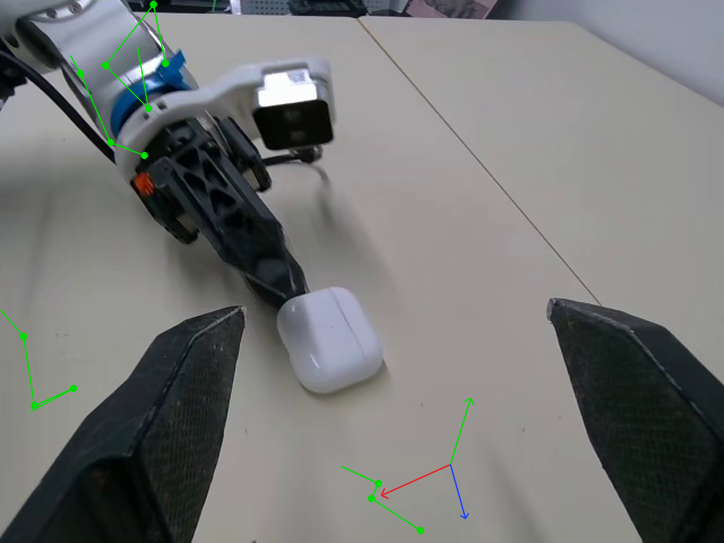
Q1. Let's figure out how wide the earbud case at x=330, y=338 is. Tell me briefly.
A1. About 0.045 meters.

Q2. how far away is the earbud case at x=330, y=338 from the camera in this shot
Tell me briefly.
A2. Depth: 0.228 meters.

